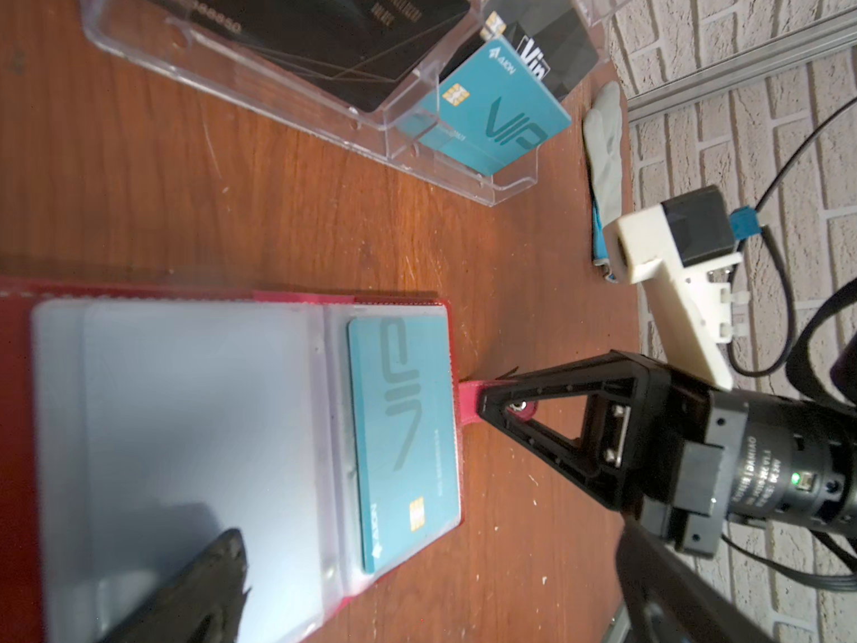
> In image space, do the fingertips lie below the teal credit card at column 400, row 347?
Yes.
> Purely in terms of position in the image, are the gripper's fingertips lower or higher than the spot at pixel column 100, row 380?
Lower.
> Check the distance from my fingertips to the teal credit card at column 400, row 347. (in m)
Roughly 0.071m.
